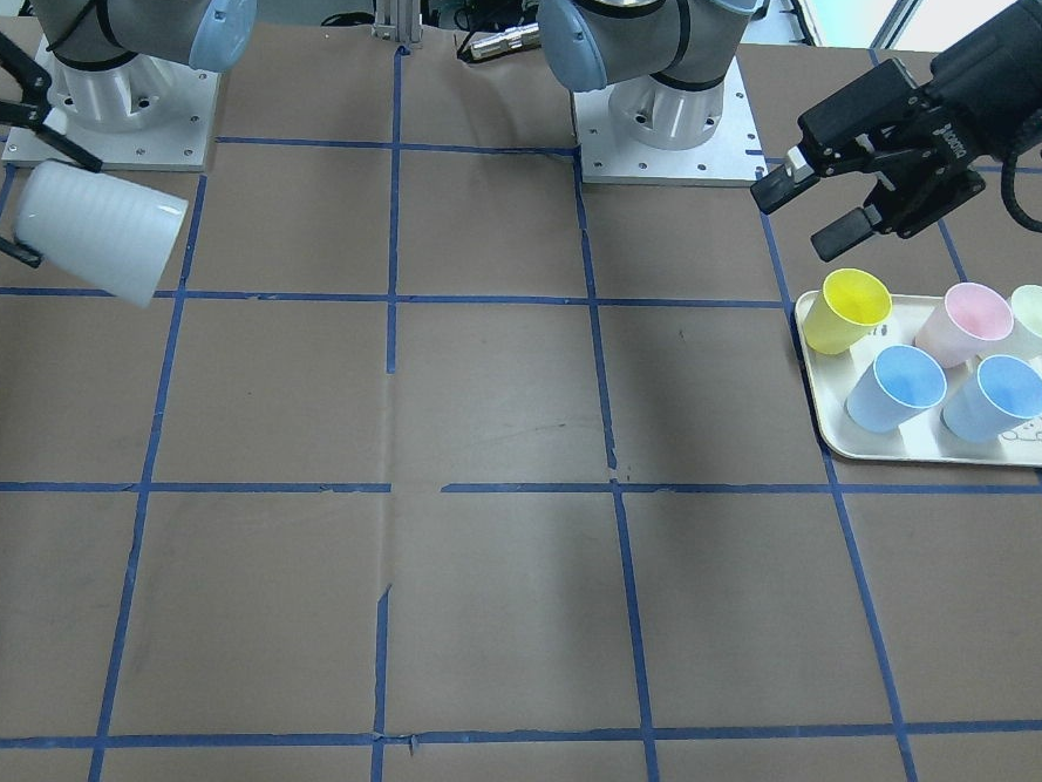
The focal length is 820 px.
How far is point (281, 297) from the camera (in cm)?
96.1
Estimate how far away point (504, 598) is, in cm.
80.1
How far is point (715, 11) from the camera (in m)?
0.934
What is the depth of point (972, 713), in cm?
77.0
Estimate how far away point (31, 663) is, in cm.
74.8
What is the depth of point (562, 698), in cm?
75.7
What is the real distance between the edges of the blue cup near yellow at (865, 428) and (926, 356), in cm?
9.9
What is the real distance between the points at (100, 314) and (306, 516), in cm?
35.1
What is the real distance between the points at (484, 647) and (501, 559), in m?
0.088
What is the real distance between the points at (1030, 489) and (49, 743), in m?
1.008
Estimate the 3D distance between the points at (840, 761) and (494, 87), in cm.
90.0
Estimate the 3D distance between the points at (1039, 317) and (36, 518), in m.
1.116
